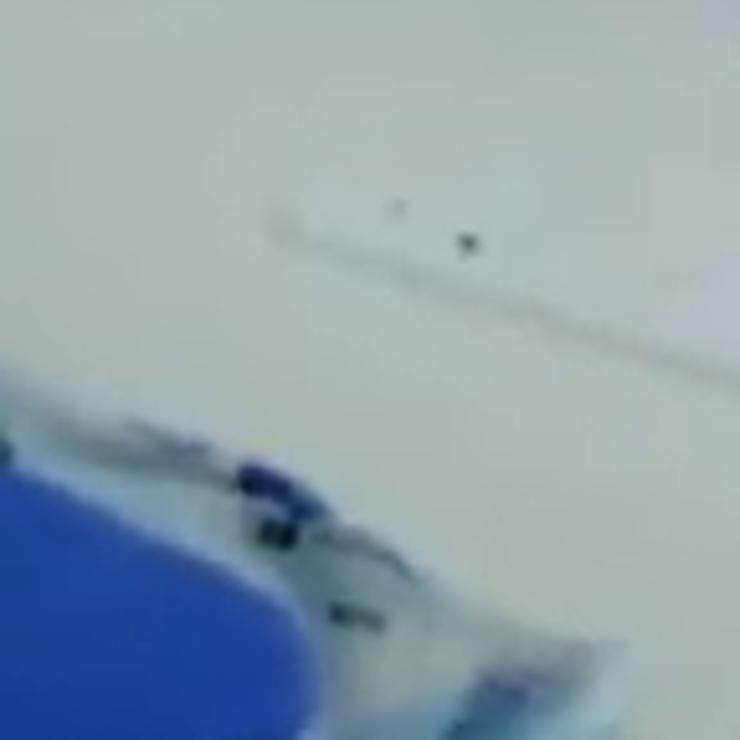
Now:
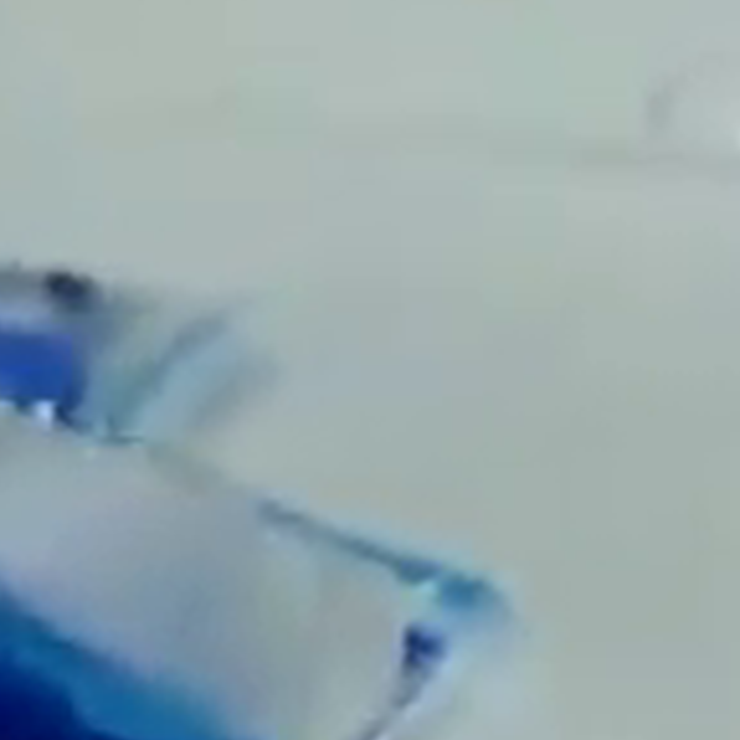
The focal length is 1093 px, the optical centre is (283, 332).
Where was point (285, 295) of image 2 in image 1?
[602, 596]
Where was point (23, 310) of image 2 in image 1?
[193, 514]
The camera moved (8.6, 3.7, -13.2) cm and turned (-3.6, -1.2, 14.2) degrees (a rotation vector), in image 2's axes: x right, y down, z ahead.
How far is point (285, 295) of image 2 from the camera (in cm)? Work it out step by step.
Same point in image 1: (602, 596)
Lens distortion: too large to triangulate
Depth by eye ≈ 36.5 cm
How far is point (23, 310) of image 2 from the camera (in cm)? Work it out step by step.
Same point in image 1: (193, 514)
Lens distortion: small
With the camera's turn undone = (193, 514) rotated by (3.6, 1.2, -14.2) degrees = (255, 458)
Shift in x = 255 - 23 = 232 px
Pixels from centre = 255 - 283 = -28 px
Depth = (focal length · move right - pixels from centre · move ahead) / shift = (1093 · 8.6 - (-28) · (-13.2)) / 232 = (9399.8 - 369.6) / 232 = 9030.2 / 232 = 38.9 cm
